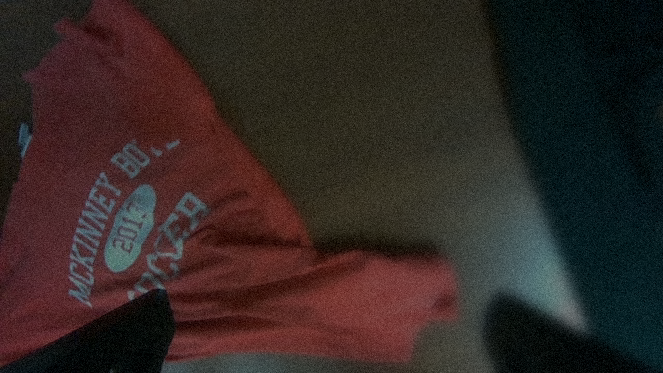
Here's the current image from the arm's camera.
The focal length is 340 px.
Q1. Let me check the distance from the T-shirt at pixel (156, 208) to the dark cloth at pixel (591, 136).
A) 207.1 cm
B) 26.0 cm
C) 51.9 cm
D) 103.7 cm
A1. C)

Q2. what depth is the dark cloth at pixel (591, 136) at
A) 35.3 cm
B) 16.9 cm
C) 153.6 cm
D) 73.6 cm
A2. A)

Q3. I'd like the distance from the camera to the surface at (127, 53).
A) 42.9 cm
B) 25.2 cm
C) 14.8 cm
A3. A)

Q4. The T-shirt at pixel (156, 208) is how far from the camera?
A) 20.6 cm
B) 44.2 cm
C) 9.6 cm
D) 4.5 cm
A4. B)

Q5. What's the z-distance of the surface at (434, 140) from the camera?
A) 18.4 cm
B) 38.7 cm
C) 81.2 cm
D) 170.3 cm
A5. B)

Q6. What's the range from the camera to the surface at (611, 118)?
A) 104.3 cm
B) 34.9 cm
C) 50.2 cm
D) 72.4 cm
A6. B)

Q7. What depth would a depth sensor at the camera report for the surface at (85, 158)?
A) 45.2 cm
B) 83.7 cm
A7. A)

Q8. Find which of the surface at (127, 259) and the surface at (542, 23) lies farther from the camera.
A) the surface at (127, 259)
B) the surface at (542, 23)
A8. A)

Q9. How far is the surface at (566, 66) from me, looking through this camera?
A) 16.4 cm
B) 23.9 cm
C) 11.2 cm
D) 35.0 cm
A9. D)

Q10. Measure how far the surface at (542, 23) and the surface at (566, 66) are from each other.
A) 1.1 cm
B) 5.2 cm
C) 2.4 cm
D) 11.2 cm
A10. B)

